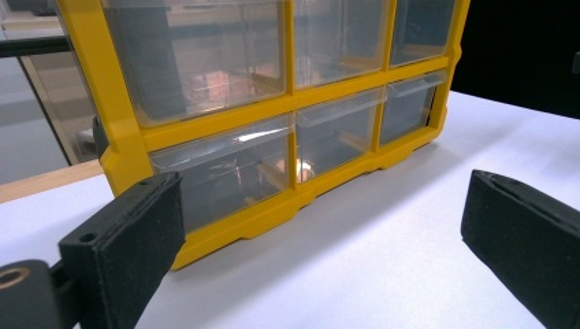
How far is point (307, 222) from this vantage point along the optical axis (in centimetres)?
28.8

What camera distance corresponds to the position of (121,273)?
0.206 feet

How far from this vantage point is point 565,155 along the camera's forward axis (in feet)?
1.276

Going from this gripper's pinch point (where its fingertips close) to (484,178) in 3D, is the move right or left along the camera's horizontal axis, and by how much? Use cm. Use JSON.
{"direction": "right", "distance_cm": 4.6}

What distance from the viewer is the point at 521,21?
2.925ft

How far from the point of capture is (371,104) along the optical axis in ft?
0.982

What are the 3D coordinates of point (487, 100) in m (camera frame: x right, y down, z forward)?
(0.380, -0.123, 0.569)

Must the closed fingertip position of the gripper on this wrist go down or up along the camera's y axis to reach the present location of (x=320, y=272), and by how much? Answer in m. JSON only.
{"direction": "down", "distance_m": 0.079}

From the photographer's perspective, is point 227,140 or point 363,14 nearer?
point 227,140

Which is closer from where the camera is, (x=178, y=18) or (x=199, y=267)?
(x=178, y=18)

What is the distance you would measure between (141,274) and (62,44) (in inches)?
41.79

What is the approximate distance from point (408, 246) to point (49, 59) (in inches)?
49.69

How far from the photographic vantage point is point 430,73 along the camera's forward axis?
35.2 cm

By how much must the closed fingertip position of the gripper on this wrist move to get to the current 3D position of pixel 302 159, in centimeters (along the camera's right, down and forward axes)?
(0.2, -1.2, 17.6)

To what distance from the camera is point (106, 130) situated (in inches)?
6.60

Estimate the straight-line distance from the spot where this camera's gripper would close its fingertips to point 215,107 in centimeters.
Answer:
12.5

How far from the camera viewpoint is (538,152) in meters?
0.398

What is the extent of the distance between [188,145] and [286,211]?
0.117 meters

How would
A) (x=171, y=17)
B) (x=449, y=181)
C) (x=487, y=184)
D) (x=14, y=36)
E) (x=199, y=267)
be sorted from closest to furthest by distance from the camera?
(x=487, y=184), (x=171, y=17), (x=199, y=267), (x=449, y=181), (x=14, y=36)

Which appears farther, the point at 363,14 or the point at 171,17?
the point at 363,14

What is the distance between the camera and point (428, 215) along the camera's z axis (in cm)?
29.4

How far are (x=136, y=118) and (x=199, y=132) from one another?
0.130 ft

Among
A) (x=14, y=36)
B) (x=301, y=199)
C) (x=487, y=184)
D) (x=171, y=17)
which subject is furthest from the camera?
(x=14, y=36)

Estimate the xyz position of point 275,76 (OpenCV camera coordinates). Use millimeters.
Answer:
(-12, -69, 231)

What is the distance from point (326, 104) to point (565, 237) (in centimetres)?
21.6

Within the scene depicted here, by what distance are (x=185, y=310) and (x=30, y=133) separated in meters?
1.236

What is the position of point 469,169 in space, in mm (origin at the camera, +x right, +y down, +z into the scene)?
(222, 6, 366)
